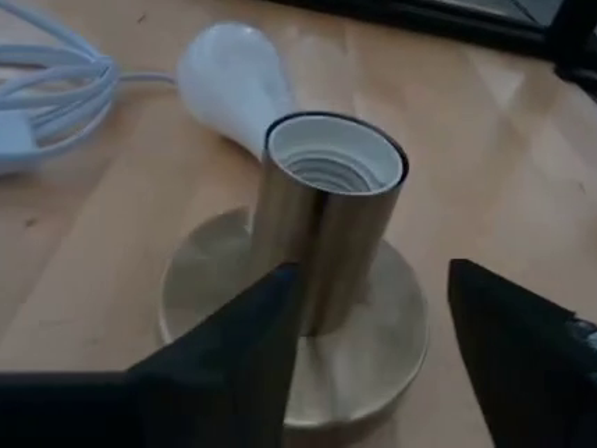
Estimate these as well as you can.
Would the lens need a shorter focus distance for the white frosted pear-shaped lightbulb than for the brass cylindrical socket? no
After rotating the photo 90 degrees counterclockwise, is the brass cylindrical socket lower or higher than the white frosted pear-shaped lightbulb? higher
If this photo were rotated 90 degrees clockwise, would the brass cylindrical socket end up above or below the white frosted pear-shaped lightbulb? below
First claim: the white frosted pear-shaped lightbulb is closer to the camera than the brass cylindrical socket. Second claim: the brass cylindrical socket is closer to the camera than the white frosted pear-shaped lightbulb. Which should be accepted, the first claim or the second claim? the second claim
